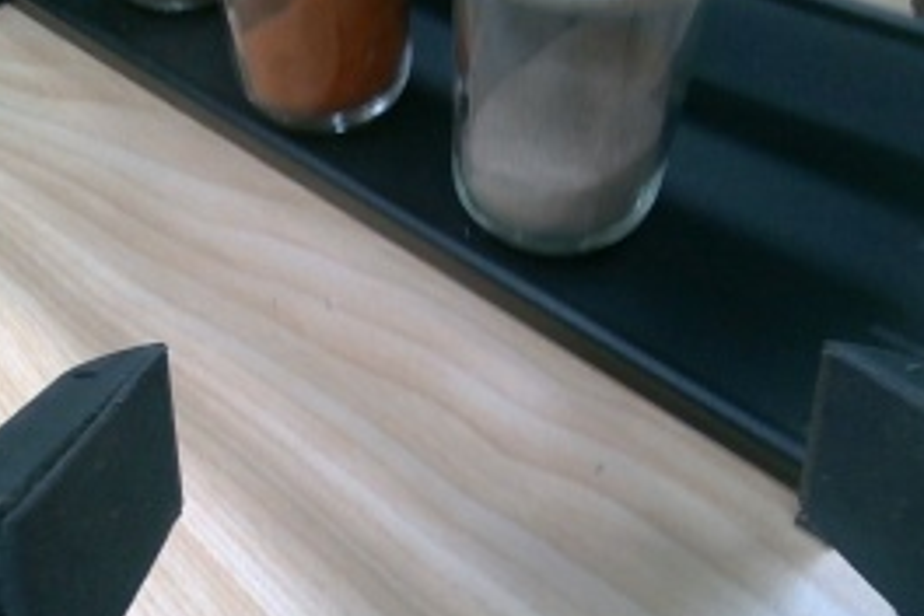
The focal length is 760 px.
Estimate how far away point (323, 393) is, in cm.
21.0
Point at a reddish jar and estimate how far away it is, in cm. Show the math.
Position in the image: (313, 12)
Edge pixels: (229, 17), (407, 17)
Size in the image = 407 − 229 = 178 px
Actual size ≈ 5.4 cm
Distance from the camera = focal length × actual size / size in the image = 760 × 5.4 / 178 = 23.1 cm
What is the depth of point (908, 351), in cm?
19.3
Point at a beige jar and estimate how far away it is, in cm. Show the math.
Position in the image: (575, 78)
Edge pixels: (456, 80), (680, 80)
Size in the image = 680 − 456 = 224 px
Actual size ≈ 5.3 cm
Distance from the camera = focal length × actual size / size in the image = 760 × 5.3 / 224 = 18.0 cm
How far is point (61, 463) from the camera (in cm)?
6.7
